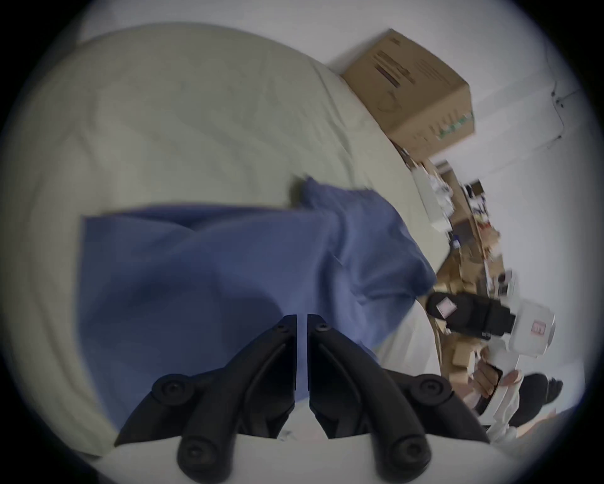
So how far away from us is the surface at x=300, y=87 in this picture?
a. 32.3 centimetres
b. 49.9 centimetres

a

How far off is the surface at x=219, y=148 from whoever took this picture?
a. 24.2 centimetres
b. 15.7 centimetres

b

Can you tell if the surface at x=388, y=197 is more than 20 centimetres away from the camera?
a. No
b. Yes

b

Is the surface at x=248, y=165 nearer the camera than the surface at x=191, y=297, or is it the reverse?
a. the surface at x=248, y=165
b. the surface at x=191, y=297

b

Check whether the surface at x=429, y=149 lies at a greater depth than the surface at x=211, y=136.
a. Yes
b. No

a

